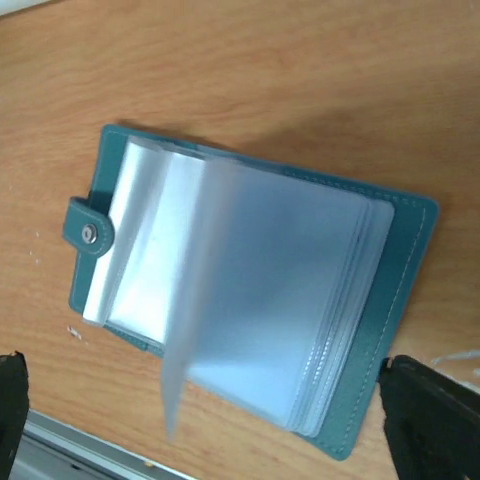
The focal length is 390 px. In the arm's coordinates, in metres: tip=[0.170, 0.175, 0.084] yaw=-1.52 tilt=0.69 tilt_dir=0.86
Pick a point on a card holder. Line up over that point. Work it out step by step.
Card holder: pixel (330, 402)
Where the gripper would land: (291, 325)
Error right in the image ≈ 0.014 m
Error up in the image ≈ -0.029 m
Image right, in the arm's axes = (cos(yaw), sin(yaw)) = (cos(-1.52), sin(-1.52)) = (0.051, -0.999)
Image up, in the arm's axes = (-sin(yaw), cos(yaw)) = (0.999, 0.051)
Move = error right × image right + error up × image up = 0.014 × (0.051, -0.999) + (-0.029) × (0.999, 0.051) = (-0.028, -0.015) m
New position = tip + move = (0.170, 0.175) + (-0.028, -0.015) = (0.142, 0.160) m
Length of the move = √((-0.028)² + (-0.015)²) = 0.032 m
Lined up already (within 0.02 m)? 0.032 ≥ 0.02, so no
